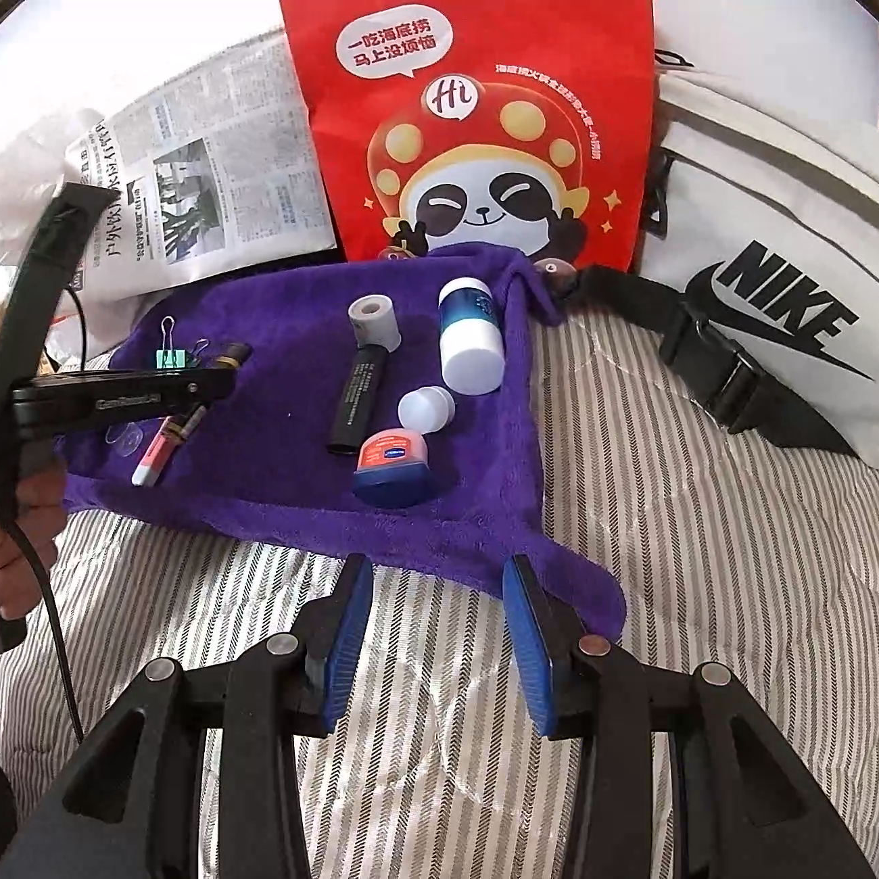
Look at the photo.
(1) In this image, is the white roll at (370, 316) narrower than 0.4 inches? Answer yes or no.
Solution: No
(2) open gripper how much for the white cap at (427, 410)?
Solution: 1.2 inches
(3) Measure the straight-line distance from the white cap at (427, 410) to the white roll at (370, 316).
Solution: 3.3 inches
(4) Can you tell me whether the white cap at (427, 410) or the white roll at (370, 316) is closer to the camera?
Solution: The white cap
